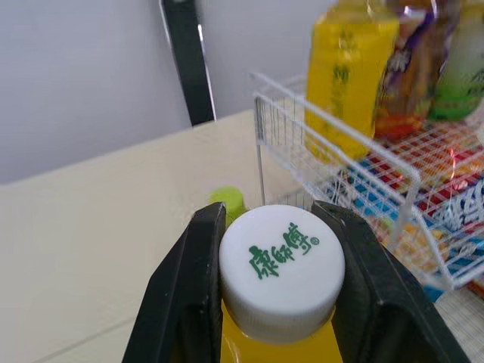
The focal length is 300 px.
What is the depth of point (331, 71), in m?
0.222
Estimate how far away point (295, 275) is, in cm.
6.9
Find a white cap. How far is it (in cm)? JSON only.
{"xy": [283, 259], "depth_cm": 7.2}
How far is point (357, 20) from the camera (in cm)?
20.7
